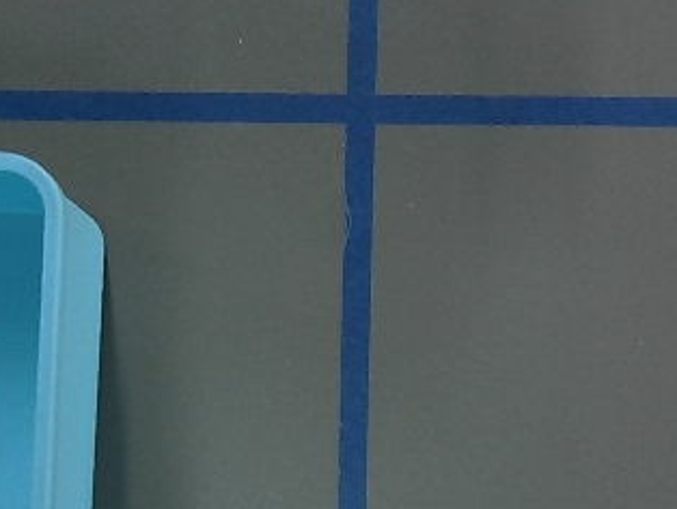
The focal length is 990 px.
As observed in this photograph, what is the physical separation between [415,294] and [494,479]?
7.3 centimetres

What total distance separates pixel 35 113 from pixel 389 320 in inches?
5.72

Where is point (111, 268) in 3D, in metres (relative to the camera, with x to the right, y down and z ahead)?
(-0.081, 0.005, 0.351)

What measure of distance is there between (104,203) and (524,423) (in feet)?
0.555

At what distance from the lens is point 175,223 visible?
1.156 ft

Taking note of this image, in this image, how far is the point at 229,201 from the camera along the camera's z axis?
0.353 m

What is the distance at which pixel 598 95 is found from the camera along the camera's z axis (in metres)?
0.361

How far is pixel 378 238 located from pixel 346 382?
0.173 ft

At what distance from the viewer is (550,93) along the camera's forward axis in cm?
36.0

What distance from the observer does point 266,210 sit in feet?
1.162

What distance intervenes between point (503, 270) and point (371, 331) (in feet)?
0.169

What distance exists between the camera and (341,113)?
0.356m

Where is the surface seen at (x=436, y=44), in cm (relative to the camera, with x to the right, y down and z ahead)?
(3.4, -7.4, 35.8)

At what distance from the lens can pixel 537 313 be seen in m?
0.358

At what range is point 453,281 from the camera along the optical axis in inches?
14.06

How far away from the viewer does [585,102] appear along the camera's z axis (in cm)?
36.1

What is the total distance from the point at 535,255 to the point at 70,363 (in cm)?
17.0

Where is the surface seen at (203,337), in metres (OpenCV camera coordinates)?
(-0.048, 0.030, 0.352)
